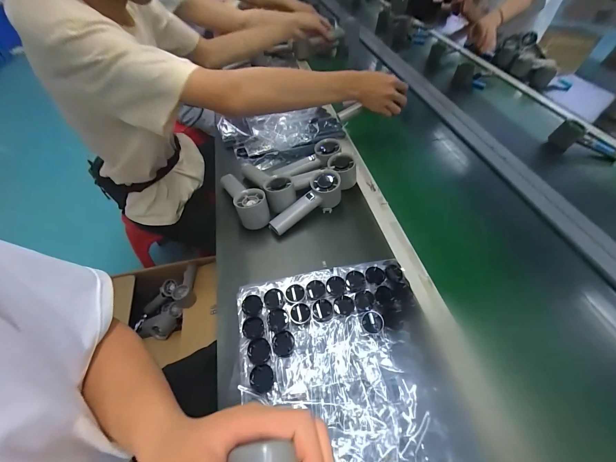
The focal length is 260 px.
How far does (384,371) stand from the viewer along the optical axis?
1.094 ft

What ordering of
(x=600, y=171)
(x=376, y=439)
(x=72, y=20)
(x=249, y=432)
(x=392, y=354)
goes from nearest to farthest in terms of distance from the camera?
(x=249, y=432) → (x=376, y=439) → (x=392, y=354) → (x=72, y=20) → (x=600, y=171)

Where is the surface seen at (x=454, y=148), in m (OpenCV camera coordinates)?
(0.384, -0.218, 0.696)

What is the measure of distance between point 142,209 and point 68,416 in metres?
0.669

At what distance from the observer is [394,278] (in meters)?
0.410

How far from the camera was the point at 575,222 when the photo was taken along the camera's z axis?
0.596 meters

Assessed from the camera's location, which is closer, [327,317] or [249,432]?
[249,432]

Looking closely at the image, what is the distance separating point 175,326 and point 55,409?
2.493 ft

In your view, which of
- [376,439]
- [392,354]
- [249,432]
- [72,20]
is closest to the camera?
[249,432]

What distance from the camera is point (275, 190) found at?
485 mm

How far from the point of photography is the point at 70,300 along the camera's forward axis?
0.275 m

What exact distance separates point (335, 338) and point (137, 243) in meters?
0.920

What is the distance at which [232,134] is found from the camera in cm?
65.2

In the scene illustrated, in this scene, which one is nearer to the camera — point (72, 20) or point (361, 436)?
point (361, 436)

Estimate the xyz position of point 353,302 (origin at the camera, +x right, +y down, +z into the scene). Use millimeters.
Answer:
(66, 103, 382)

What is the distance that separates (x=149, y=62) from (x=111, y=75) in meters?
0.081

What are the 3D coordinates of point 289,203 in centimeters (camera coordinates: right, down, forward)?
(-3.6, -5.2, 50.4)

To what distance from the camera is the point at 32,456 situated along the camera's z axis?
0.609 feet

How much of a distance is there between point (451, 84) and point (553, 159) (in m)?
0.475

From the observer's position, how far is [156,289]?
1.176 m

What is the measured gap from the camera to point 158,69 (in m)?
0.404

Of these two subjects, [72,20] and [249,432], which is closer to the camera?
[249,432]

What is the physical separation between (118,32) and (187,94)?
0.417 ft
